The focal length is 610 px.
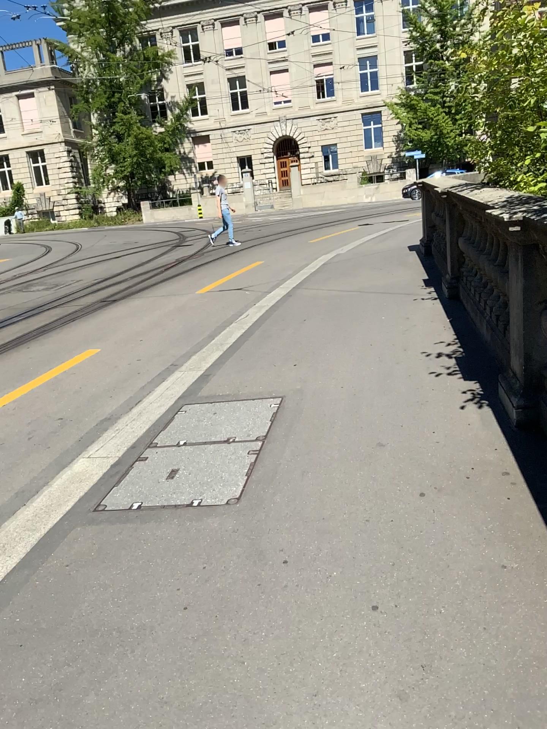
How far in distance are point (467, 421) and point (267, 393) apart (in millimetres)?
1362

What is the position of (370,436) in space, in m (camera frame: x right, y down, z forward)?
(0.50, 0.39, 3.21)

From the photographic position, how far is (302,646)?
1.84 meters

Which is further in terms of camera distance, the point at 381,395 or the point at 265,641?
the point at 381,395

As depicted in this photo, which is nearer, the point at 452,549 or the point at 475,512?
the point at 452,549

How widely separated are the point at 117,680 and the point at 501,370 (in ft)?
9.27

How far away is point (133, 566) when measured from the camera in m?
2.37

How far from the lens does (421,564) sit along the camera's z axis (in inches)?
84.2

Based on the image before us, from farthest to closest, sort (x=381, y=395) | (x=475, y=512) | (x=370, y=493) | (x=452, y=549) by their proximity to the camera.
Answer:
(x=381, y=395) → (x=370, y=493) → (x=475, y=512) → (x=452, y=549)

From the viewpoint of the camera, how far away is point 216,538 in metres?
2.49

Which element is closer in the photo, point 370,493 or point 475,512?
point 475,512

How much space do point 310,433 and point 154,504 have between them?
0.95 metres

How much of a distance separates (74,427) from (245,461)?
160cm

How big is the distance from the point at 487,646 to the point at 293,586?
660mm

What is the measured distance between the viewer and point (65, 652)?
77.5 inches

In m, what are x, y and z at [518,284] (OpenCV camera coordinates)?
(1.23, -0.39, 3.08)

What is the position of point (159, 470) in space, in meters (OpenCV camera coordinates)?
(-0.61, 0.57, 3.23)

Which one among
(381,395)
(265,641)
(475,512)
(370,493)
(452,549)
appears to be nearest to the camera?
(265,641)

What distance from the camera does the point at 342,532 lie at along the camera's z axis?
94.2 inches

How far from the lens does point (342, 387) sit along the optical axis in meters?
3.95

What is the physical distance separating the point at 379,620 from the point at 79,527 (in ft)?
4.82

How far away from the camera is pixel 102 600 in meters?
2.19

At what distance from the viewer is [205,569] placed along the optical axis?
7.51 ft
